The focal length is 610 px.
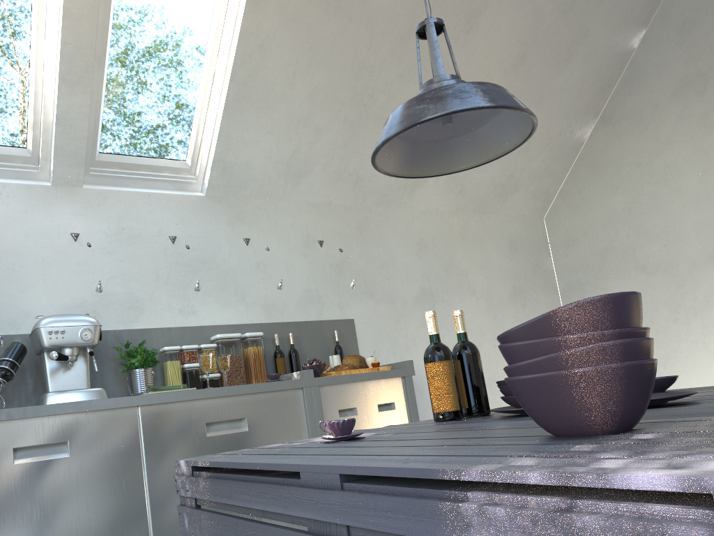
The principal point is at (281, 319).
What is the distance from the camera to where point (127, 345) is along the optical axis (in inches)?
143

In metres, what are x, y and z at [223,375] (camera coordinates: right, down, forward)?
(-0.36, 0.34, 3.76)

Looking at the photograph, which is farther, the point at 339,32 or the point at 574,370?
the point at 339,32

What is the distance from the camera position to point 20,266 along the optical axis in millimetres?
3432

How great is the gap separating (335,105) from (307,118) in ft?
0.73

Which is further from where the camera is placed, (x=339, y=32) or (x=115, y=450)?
(x=339, y=32)

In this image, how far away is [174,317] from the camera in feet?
12.5

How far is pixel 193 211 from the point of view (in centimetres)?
402

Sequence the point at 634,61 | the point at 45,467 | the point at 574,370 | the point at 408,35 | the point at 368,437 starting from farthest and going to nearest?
the point at 634,61
the point at 408,35
the point at 45,467
the point at 368,437
the point at 574,370

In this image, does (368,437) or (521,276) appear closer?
(368,437)

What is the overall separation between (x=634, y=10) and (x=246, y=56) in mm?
3246

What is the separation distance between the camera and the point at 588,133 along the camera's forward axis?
5344 mm

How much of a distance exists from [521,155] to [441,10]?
163 cm

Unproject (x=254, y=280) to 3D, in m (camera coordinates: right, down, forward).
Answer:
(-0.18, -0.27, 4.14)

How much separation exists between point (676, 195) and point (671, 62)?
1.03 meters

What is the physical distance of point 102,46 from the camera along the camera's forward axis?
3405 millimetres

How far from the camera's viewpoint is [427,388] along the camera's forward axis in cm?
470

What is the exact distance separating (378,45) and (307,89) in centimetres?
55

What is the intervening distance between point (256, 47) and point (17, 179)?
162 centimetres

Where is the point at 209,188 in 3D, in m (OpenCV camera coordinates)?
(-0.47, -0.88, 4.07)

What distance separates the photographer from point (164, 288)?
3.82 m

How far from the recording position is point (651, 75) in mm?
4880

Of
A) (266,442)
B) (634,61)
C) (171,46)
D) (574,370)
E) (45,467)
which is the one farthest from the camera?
(634,61)
